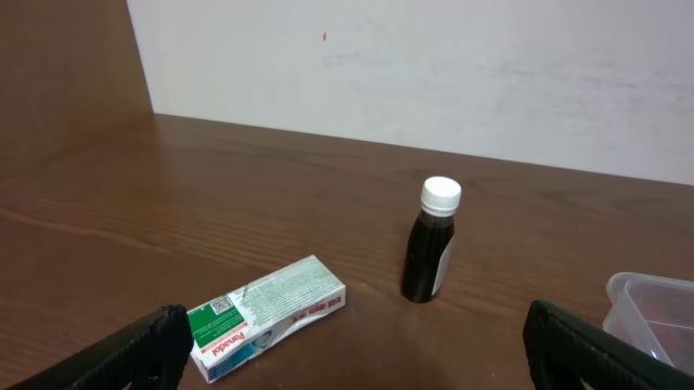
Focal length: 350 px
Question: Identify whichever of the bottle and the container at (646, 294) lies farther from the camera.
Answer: bottle

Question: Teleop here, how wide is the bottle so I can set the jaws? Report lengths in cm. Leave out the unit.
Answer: 3.5

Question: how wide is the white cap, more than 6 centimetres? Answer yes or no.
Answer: No.

